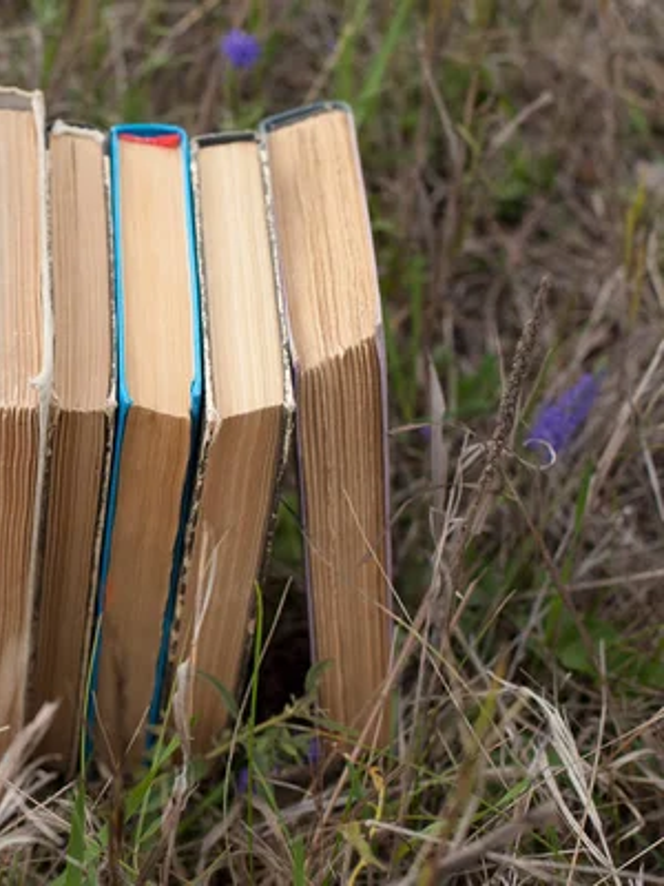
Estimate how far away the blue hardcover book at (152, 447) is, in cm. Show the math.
Opposite edges: (164, 123), (136, 759)
True span ≈ 22.5 cm
Span in the image = √((164 - 136)² + (759 - 123)²) = 637 px
Focal length ≈ 3620 px
Distance = focal length × true span / span in the image = 3620 × 22.5 / 637 = 127.9 cm
